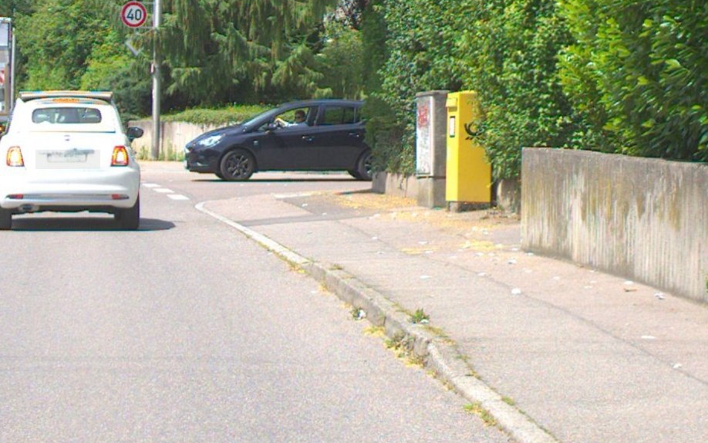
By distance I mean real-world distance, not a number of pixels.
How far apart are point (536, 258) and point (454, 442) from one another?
1082 centimetres

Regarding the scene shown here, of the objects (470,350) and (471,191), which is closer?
(470,350)

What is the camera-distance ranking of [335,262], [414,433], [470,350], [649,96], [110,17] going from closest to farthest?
[414,433] < [470,350] < [649,96] < [335,262] < [110,17]

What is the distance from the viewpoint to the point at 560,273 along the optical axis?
1992 cm

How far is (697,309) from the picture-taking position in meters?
16.6

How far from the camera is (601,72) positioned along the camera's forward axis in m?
21.9

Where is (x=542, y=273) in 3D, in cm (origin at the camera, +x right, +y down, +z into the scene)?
(141, 38, 1994)

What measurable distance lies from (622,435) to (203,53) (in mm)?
48812

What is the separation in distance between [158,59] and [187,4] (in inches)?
72.6

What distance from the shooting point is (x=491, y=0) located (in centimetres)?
2843

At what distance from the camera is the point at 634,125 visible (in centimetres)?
2171

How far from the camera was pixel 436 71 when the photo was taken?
31.8 m

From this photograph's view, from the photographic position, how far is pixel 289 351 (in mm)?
15332

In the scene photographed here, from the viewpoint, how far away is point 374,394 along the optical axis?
1313 cm

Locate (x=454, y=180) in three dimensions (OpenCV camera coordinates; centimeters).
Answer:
(115, -46, 3038)

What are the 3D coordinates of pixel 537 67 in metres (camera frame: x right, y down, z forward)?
(1.88, -1.56, 27.14)

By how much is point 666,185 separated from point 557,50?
8803mm

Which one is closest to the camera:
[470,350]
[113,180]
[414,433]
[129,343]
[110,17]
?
[414,433]

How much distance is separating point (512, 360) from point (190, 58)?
47.3 meters

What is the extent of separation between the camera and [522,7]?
27.6m

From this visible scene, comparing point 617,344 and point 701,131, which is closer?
point 617,344

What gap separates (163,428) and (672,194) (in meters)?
7.15

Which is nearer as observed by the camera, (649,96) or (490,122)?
(649,96)
